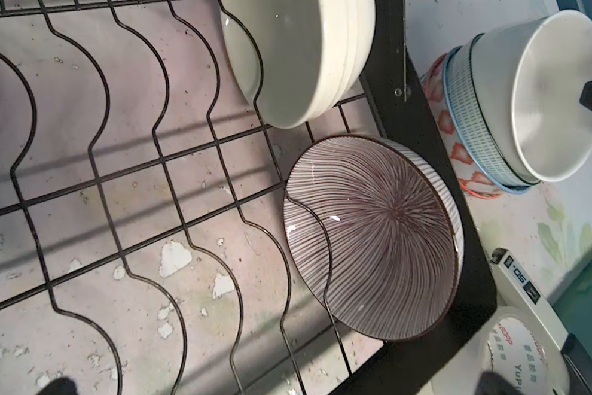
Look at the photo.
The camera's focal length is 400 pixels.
1. The plain cream bowl at column 545, row 85 vs. the dish rack at column 86, row 164 — which is nearer the gripper?
The dish rack.
